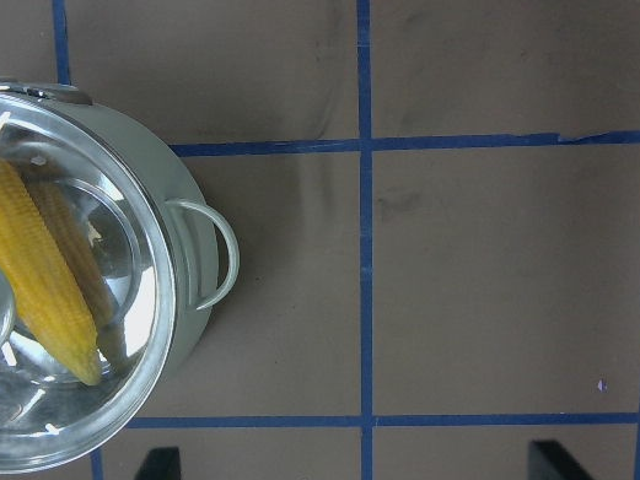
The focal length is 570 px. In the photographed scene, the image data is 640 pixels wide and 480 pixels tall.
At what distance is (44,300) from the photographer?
0.380m

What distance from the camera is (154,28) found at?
0.449 m

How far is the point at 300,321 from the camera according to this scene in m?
0.483

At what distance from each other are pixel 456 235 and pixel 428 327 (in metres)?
0.082

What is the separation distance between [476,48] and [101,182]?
0.299 m

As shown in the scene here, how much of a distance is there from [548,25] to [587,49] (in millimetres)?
36

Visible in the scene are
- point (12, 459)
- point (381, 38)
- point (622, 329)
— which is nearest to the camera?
point (12, 459)

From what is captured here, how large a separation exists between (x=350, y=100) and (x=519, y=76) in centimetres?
13.3

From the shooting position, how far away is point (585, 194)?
0.461m

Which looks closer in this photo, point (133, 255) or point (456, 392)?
point (133, 255)

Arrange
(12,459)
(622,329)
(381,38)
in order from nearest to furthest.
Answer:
(12,459) < (381,38) < (622,329)

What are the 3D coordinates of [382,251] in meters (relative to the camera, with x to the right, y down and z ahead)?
(0.052, 0.009, 0.472)

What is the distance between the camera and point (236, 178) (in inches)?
18.33

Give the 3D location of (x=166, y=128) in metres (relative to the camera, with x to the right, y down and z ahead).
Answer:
(-0.125, -0.091, 0.460)

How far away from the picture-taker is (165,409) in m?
0.499

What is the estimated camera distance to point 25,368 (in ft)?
1.259

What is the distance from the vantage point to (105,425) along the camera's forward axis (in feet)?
1.177

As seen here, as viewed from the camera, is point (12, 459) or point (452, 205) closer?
point (12, 459)

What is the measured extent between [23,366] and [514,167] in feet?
1.291

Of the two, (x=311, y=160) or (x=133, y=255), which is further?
(x=311, y=160)

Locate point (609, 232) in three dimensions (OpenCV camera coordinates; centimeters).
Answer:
(23.6, -0.6, 46.5)

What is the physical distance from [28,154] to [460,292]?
1.128 feet

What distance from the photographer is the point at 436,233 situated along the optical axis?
0.469 metres
